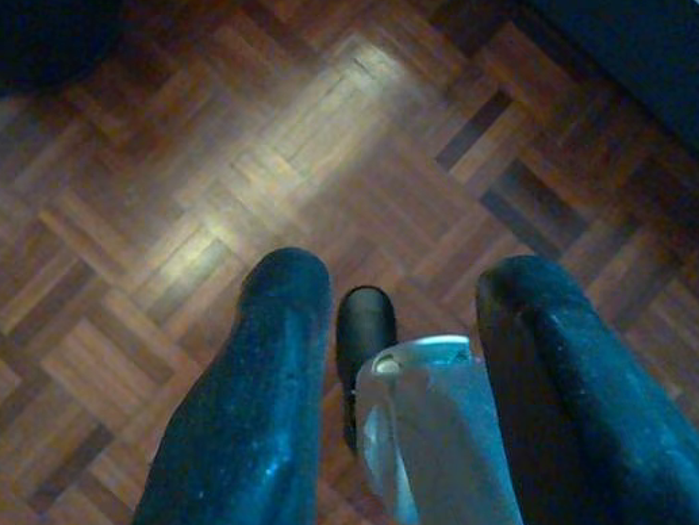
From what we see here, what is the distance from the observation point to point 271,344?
6.9 cm

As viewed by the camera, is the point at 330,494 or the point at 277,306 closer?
the point at 277,306

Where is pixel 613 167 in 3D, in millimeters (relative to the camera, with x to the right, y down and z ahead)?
(328, -119, 673)

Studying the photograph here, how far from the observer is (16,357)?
655 millimetres

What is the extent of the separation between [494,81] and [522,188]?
0.453ft

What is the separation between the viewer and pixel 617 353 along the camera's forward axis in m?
0.067

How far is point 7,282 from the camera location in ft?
2.176

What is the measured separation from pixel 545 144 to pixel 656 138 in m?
0.143

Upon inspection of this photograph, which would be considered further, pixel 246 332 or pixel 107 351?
pixel 107 351

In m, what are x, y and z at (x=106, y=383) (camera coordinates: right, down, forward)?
(-0.286, 0.142, 0.649)

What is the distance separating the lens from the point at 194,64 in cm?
67.1

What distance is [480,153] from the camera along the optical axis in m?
0.669

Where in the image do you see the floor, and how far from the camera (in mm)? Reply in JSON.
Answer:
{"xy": [131, 226], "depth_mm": 662}

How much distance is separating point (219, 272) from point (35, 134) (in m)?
0.284

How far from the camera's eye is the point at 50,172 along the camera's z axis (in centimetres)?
66.6

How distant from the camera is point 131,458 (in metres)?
0.642

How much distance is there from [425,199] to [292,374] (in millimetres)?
614
